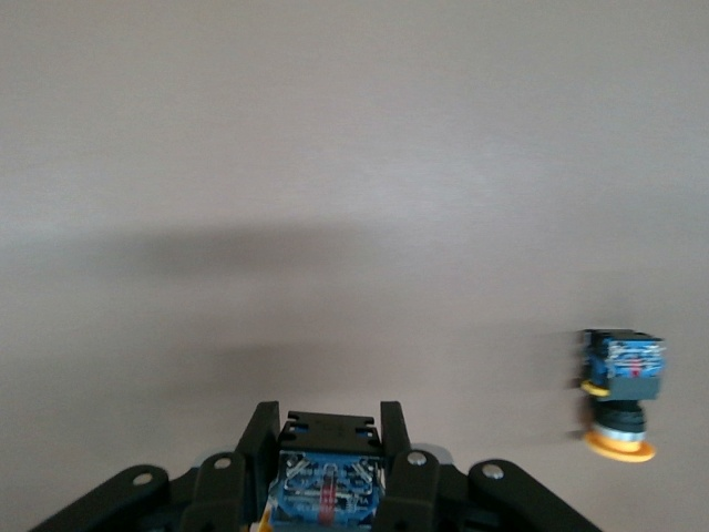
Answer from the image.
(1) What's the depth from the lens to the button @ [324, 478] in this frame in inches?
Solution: roughly 5.1 inches
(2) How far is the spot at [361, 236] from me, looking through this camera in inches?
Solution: roughly 10.6 inches
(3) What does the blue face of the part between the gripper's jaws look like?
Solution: It looks see-through, with shiny pale details and a red strip near the middle.
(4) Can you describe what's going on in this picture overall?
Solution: A black gripper reaches in from the bottom of the view, with a blue and black part between its jaws. A similar-looking part with an orange end sits on the right, on a plain grey surface. The rest of the surface is empty apart from some soft shadows and faint reflections.
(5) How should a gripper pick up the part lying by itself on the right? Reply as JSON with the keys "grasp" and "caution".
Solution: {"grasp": "Close the jaws gently on opposite sides of the boxy blue and black body", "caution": "Avoid squeezing hard or pressing on the round orange end"}
